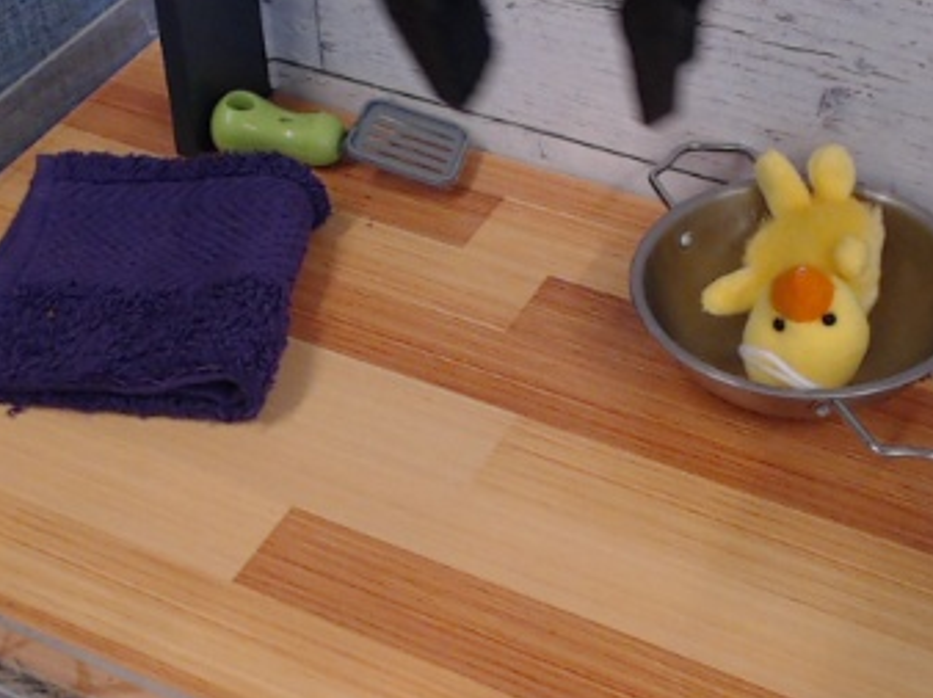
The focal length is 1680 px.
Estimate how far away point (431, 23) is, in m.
0.427
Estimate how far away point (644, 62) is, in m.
0.412
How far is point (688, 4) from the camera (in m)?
0.403
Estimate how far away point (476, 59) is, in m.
0.454
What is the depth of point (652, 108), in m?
0.427
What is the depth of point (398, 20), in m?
0.431
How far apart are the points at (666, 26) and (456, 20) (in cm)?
6.6
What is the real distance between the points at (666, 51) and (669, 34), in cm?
0.6
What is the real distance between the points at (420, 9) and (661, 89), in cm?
6.4
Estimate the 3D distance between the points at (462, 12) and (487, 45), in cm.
2.0
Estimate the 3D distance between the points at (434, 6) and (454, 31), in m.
0.014
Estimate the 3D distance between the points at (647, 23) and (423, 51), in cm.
6.6
